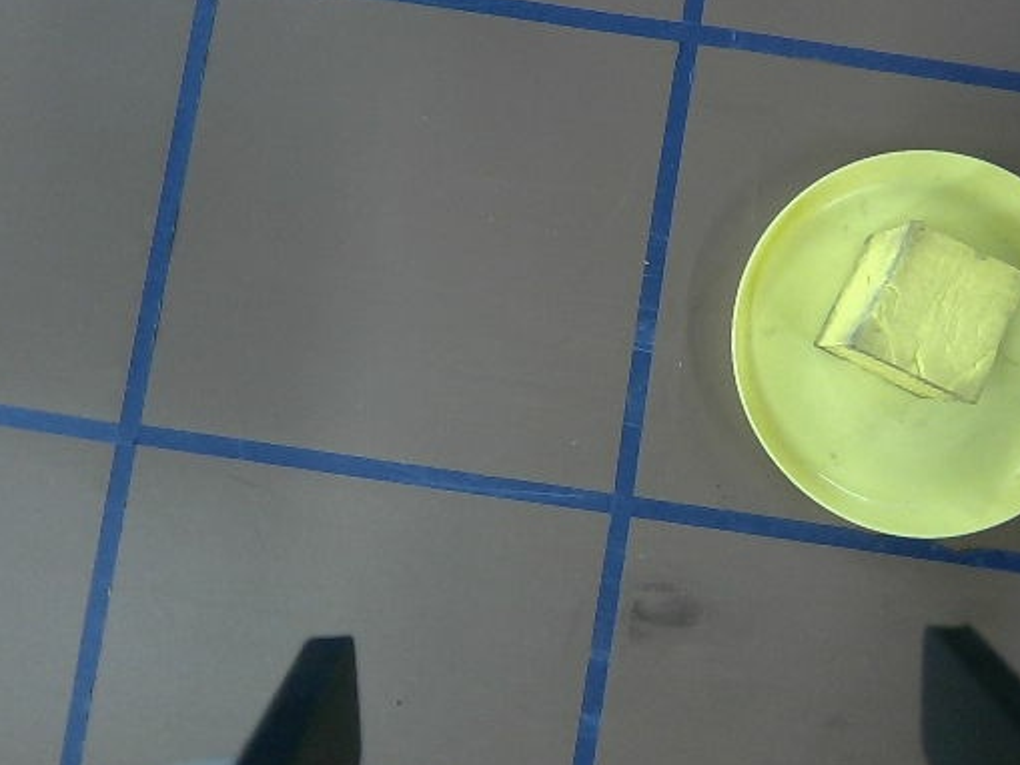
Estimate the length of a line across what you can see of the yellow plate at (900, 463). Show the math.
Actual size ~ 18.4 cm
Edge pixels: (923, 151), (923, 535)
Apparent size = 535 - 151 = 384 px
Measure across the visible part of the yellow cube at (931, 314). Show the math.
Actual size ~ 7.0 cm
Edge pixels: (852, 276), (996, 346)
Apparent size = sqrt((996 - 852)**2 + (346 - 276)**2) = 160 px
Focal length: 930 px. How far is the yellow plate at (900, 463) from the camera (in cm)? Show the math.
Depth = focal length * actual size / apparent size = 930 * 18.4 / 384 = 44.6 cm
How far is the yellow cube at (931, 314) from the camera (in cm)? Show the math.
Depth = focal length * actual size / apparent size = 930 * 7.0 / 160 = 40.7 cm
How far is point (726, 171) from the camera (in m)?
0.460
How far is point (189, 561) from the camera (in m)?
0.447
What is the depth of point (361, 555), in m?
0.448
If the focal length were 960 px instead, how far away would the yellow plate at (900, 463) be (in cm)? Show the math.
Depth = focal length * actual size / apparent size = 960 * 18.4 / 384 = 46.0 cm
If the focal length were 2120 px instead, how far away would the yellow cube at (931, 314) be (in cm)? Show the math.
Depth = focal length * actual size / apparent size = 2120 * 7.0 / 160 = 92.8 cm
